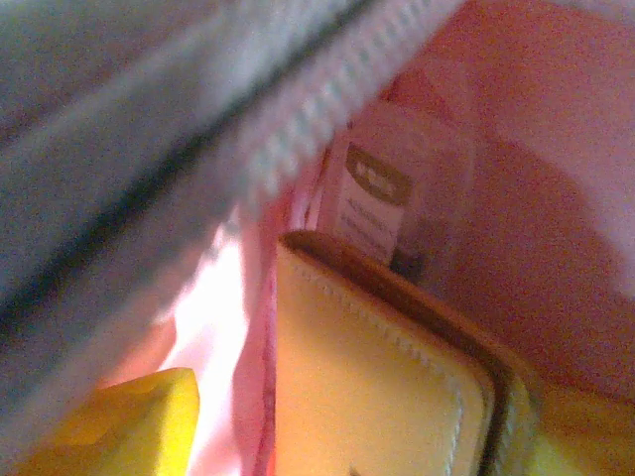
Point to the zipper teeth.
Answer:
[327,89]

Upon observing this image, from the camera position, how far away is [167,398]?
0.255 ft

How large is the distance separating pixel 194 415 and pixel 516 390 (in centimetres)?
7.0

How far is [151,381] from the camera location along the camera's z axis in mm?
82

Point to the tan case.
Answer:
[377,388]

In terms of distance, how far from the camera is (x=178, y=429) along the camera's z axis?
0.271 feet

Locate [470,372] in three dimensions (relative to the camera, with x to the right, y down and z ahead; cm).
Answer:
(2.9, 2.5, 7.5)

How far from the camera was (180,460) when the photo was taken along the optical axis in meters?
0.084

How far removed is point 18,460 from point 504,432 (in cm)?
8.0

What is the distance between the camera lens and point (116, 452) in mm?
60

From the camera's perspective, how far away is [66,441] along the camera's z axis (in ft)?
0.210

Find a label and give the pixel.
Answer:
[372, 198]

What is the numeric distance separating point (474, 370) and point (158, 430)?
0.062m

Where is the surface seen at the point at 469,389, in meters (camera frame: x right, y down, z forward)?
(0.029, 0.028, 0.073)

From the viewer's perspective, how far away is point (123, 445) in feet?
0.203

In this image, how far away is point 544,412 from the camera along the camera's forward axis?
0.068 metres
